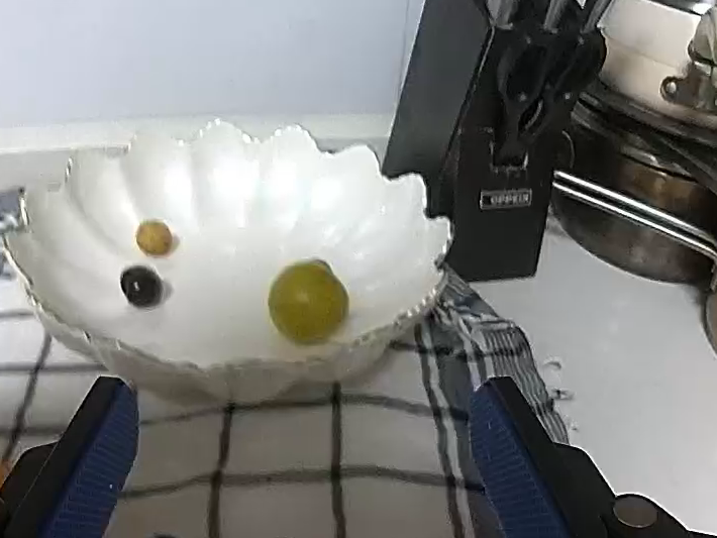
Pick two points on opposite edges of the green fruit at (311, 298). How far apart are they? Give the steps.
Actual size ≈ 4.7 cm
Edge pixels: (275, 326), (338, 279)
Apparent size = √((338 - 275)² + (326 - 279)²) = 79 px
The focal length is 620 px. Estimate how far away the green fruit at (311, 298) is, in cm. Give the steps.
Depth = focal length × actual size / apparent size = 620 × 4.7 / 79 = 36.9 cm
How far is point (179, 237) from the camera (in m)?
0.476
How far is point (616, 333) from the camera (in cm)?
41.2
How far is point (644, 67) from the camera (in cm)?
42.8
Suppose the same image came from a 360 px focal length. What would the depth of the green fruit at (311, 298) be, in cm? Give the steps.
Depth = focal length × actual size / apparent size = 360 × 4.7 / 79 = 21.4 cm
